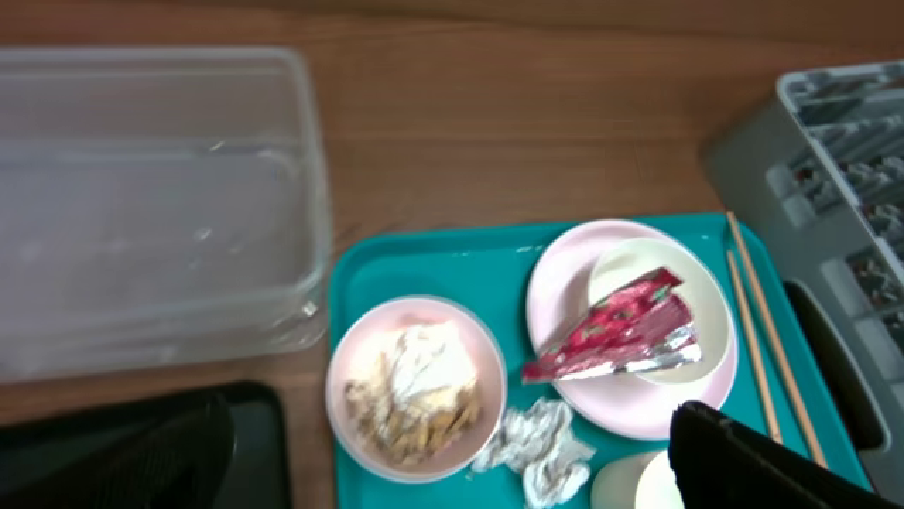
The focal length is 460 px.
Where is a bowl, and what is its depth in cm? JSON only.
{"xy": [413, 310], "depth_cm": 33.8}
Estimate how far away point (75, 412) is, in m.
0.308
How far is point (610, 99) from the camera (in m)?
0.511
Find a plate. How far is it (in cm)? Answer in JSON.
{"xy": [629, 405], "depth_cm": 36.9}
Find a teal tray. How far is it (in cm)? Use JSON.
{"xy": [466, 266], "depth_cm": 39.9}
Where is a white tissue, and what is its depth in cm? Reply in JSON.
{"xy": [531, 444], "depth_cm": 32.5}
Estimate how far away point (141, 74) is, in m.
0.316
